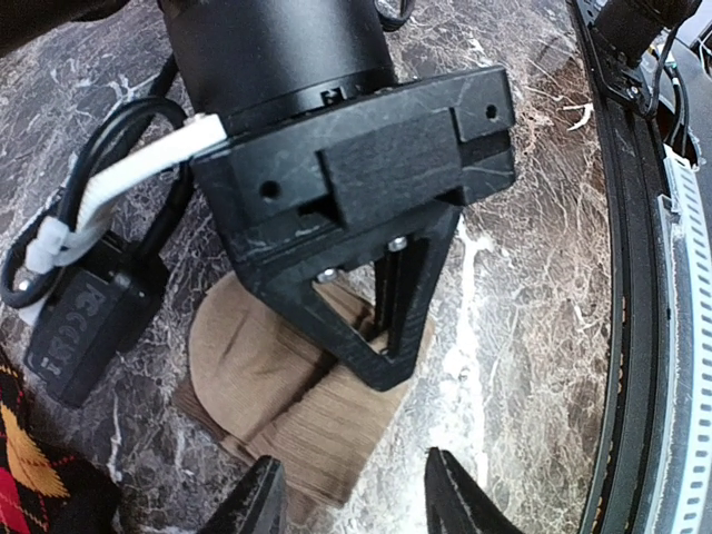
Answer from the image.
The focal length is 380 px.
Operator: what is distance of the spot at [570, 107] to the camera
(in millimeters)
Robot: 247mm
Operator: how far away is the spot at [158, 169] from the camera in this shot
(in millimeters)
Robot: 72mm
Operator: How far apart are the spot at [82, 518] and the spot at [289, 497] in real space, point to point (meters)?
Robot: 0.095m
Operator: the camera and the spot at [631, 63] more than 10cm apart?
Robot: Yes
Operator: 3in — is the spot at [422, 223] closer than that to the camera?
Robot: No
